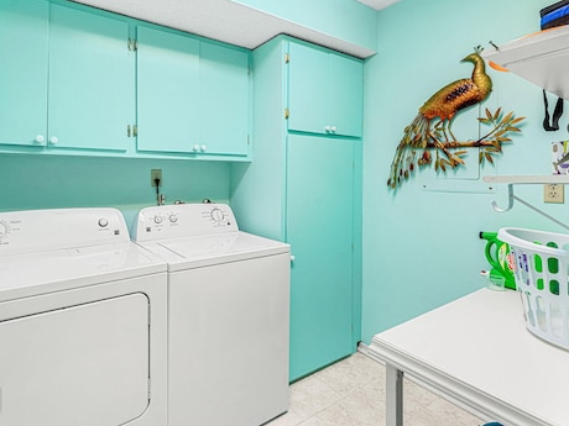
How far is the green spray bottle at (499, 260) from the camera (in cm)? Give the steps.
Edge pixels: (491, 231), (507, 288)
Actual span: about 27.8 cm
Apparent span = sqrt((507 - 491)^2 + (288 - 231)^2) = 59 px
Focal length: about 320 px
Depth = focal length * actual span / apparent span = 320 * 27.8 / 59 = 150.8 cm
